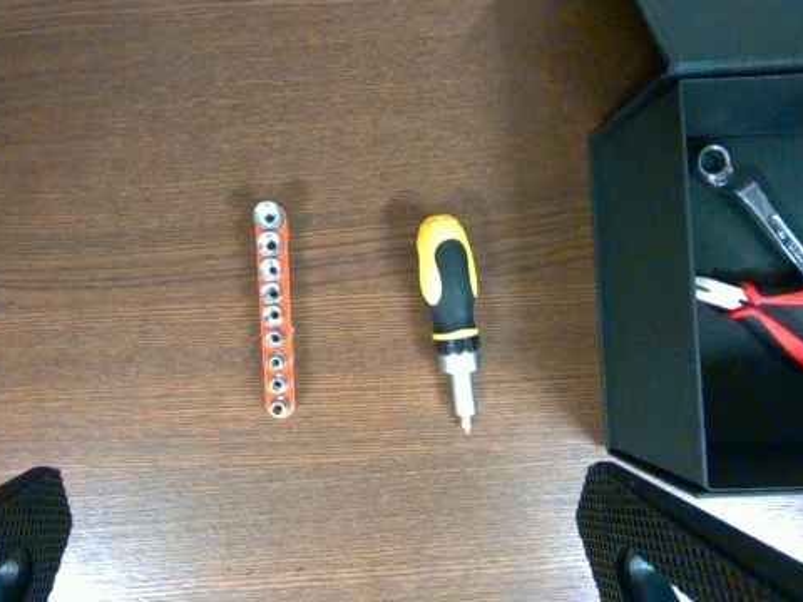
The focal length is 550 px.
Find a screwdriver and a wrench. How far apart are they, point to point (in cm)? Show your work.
Screwdriver: pixel (447, 260), depth ~ 28.3 cm
Wrench: pixel (718, 174), depth ~ 29.9 cm
Difference across the image ~ 16.3 cm
Depth difference = 29.9 - 28.3 = 1.6 cm
Total distance = sqrt(difference across the image**2 + depth difference**2) = sqrt(16.3**2 + 1.6**2) = 16.4 cm
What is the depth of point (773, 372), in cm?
30.0
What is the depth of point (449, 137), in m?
0.32
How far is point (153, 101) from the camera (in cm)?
32.8
